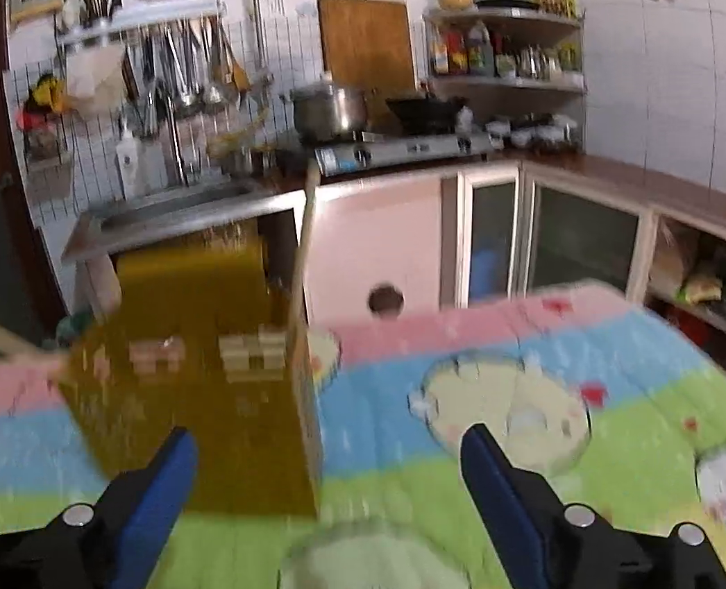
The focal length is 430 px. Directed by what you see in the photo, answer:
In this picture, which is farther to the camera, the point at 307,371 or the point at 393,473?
the point at 393,473

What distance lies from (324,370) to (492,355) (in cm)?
16.3

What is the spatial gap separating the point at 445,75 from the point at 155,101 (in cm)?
126.3

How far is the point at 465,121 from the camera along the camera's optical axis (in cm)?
172.9

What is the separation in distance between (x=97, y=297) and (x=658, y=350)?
44.29 inches

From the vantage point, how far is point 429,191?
1.404 meters

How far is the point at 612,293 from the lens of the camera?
480 millimetres

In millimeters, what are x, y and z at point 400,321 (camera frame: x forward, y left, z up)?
(464, -41, -29)

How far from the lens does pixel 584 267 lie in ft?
4.649

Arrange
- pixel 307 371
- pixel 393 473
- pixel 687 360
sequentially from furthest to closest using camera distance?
1. pixel 687 360
2. pixel 393 473
3. pixel 307 371

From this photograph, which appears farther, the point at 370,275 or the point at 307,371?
the point at 370,275

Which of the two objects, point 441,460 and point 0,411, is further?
point 0,411

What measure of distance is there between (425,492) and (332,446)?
0.279 ft

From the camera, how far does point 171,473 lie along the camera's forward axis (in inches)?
3.58

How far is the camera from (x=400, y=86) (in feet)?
5.700

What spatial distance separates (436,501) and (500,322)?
0.238 meters

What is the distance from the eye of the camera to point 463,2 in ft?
5.101

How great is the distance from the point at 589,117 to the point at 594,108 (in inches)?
2.11

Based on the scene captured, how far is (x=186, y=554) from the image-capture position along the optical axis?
0.229 m

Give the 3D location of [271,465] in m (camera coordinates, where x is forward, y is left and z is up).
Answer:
(0.234, 0.053, -0.101)

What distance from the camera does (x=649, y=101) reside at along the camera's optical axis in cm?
139.6

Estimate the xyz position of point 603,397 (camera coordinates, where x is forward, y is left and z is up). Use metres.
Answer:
(0.333, -0.218, -0.088)

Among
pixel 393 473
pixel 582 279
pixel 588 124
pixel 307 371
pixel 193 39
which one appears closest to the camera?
pixel 307 371
